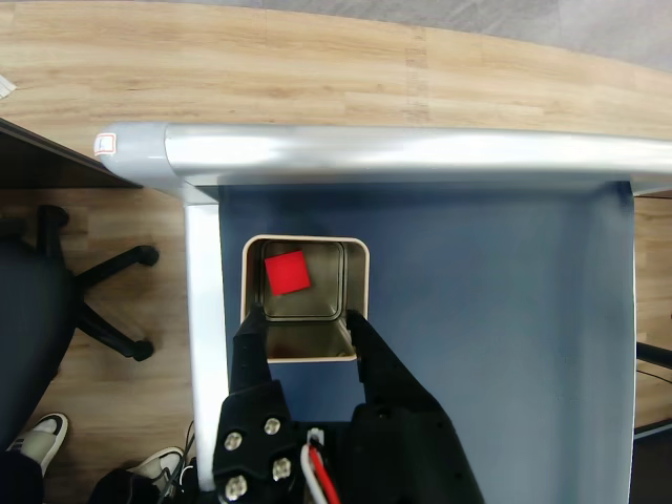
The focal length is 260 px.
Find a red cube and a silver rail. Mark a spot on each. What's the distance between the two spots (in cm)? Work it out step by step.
Red cube: pixel (286, 272), depth ≈ 21.9 cm
Silver rail: pixel (206, 316), depth ≈ 22.4 cm
Offset across the image ≈ 8.0 cm
Depth offset = 22.4 − 21.9 = 0.5 cm
Total distance = √(offset across the image² + depth offset²) = √(8.0² + 0.5²) = 8.0 cm
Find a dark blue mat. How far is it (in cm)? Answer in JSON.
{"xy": [483, 316], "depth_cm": 27.1}
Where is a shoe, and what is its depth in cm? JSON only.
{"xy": [37, 436], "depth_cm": 71.0}
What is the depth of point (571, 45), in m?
0.996
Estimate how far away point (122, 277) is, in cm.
76.9
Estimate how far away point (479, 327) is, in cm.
27.0
